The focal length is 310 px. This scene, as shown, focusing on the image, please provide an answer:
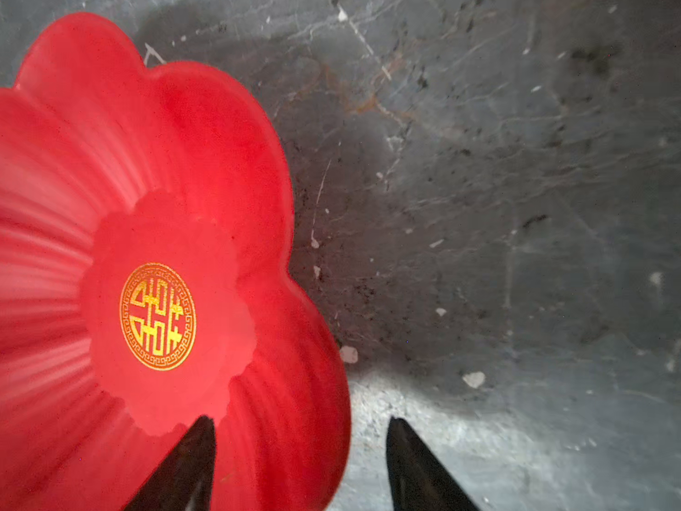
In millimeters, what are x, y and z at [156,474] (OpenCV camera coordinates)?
(-44, 49, 69)

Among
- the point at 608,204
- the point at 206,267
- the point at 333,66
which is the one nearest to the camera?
the point at 608,204

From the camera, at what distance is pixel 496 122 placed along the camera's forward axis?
12.5cm

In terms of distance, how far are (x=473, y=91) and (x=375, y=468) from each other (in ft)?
0.51

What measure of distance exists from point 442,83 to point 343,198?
57 mm

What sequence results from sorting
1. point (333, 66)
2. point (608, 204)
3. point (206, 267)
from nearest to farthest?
point (608, 204)
point (333, 66)
point (206, 267)

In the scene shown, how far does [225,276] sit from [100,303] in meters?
0.10

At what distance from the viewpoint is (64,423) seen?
0.563ft

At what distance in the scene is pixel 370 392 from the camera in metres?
0.14

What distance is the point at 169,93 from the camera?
11.1 cm

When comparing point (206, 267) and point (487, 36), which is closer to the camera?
point (487, 36)

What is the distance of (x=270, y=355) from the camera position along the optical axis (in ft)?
0.47

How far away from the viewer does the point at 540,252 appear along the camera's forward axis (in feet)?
0.40

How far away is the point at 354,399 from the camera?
0.14 meters

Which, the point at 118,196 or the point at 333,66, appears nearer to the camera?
the point at 333,66

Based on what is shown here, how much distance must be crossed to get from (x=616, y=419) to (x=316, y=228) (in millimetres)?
127

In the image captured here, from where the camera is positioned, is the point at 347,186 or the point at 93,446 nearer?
the point at 347,186

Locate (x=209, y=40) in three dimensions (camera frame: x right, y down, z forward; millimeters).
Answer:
(-69, -107, 155)

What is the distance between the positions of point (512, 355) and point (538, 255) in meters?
0.04

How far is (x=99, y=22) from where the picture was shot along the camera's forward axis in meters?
0.11

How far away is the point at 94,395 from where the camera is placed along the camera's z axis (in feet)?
0.60

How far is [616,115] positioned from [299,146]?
0.379ft

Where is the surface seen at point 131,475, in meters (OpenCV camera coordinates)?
(-0.120, 0.119, 0.164)
